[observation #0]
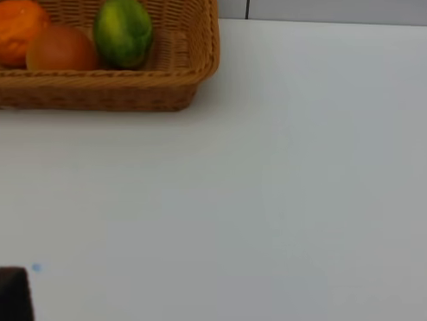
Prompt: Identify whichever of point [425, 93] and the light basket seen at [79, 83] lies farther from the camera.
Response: point [425, 93]

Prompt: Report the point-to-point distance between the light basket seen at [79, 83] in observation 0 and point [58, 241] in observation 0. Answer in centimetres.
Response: 14.1

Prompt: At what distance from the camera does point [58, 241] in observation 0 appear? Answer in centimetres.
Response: 43.7

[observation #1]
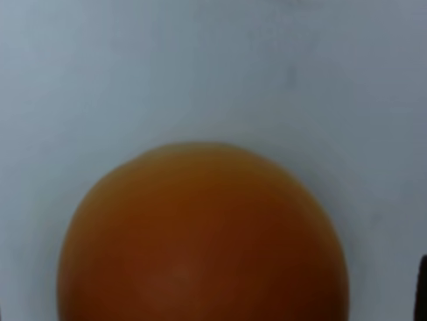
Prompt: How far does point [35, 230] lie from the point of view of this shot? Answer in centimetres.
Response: 14.9

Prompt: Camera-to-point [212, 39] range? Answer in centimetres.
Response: 14.0

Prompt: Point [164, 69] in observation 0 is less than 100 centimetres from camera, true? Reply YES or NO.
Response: YES

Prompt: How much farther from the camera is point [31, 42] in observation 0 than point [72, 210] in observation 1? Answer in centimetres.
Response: 36.4

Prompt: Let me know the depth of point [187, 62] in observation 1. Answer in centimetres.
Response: 14.1

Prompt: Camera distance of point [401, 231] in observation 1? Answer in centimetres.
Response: 15.7

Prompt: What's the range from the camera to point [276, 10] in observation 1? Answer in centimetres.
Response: 14.0

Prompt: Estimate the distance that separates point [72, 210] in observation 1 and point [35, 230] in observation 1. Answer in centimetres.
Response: 1.2

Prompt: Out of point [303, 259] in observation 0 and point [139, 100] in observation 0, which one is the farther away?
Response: point [139, 100] in observation 0

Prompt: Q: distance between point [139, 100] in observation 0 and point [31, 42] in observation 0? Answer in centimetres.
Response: 11.5

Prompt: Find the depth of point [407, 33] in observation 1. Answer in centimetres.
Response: 14.4

